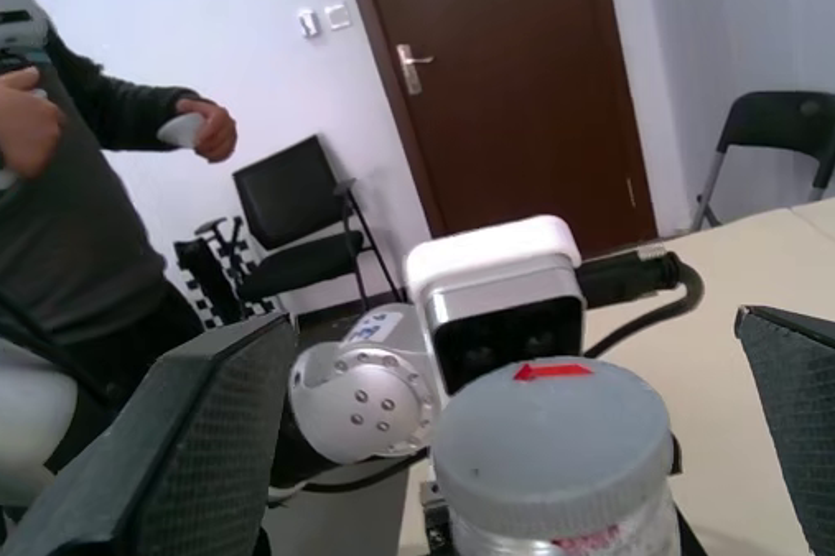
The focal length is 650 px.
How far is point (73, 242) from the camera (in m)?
0.856
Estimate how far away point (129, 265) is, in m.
0.904
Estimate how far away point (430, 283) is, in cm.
17.5
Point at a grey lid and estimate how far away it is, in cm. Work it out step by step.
Position in the image: (542, 458)
Edge pixels: (435, 463), (669, 434)
Size in the image = √((669 − 435)² + (463 − 434)²) = 236 px
Actual size ≈ 4.7 cm
Distance from the camera = focal length × actual size ÷ size in the image = 650 × 4.7 ÷ 236 = 12.9 cm
